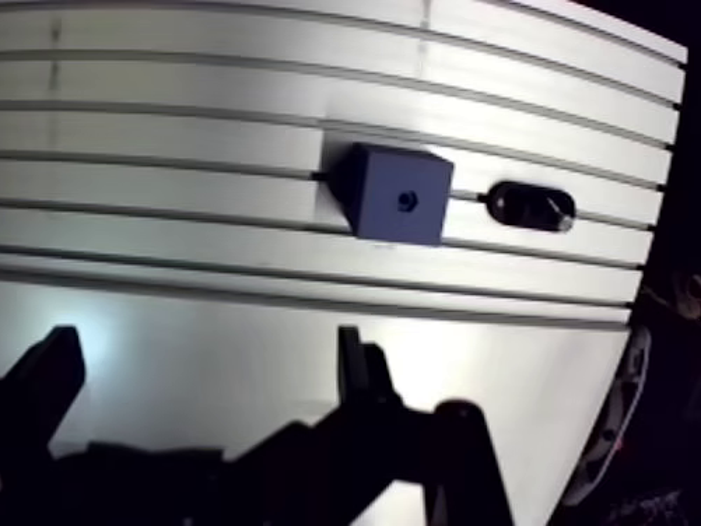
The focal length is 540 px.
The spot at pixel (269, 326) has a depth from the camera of 52.8 centimetres.
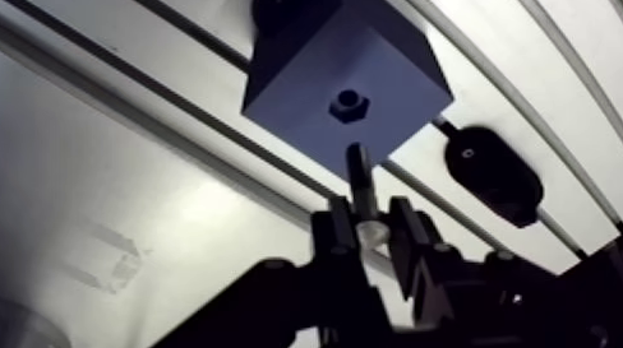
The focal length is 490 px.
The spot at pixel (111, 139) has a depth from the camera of 31.5 centimetres.
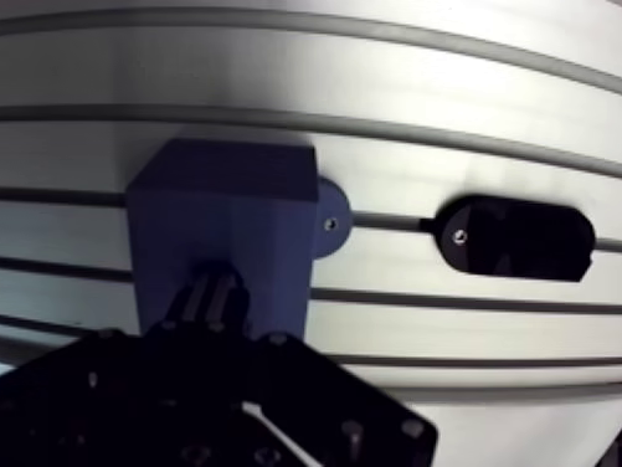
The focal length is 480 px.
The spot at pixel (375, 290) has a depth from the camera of 27.6 centimetres.
